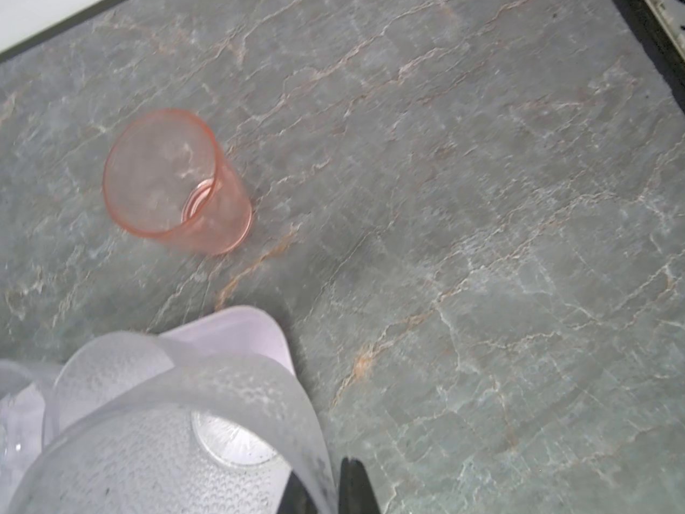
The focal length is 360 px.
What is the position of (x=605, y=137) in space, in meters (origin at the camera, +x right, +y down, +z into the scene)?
(0.177, -0.075, 0.258)

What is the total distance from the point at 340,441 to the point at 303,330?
0.073 meters

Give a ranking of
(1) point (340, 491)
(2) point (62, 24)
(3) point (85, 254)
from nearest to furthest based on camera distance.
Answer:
(1) point (340, 491) < (3) point (85, 254) < (2) point (62, 24)

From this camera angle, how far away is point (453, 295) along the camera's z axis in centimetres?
24.7

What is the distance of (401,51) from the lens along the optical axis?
29.4 centimetres

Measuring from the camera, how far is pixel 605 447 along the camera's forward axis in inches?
8.57

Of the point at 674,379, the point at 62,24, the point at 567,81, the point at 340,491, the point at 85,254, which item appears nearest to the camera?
the point at 340,491

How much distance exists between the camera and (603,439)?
0.219 meters

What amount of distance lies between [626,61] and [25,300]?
48.9 centimetres

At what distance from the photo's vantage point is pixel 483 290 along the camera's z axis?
24.6 cm

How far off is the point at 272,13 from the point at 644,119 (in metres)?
0.291

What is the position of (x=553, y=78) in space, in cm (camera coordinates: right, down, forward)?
(14.9, -11.8, 27.2)

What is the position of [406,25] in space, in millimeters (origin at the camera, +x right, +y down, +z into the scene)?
(49, -170, 298)

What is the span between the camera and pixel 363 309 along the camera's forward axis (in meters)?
0.253

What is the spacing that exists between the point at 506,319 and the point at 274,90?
239mm

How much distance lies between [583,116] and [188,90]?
1.008ft

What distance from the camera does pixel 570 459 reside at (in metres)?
0.218

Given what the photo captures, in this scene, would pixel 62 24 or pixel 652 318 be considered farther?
pixel 62 24

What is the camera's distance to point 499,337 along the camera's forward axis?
0.782 ft

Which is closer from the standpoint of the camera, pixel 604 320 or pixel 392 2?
pixel 604 320

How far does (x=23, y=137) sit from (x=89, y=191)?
0.095 m

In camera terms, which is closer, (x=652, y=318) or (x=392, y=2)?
(x=652, y=318)

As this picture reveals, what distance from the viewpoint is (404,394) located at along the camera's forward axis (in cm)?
23.8
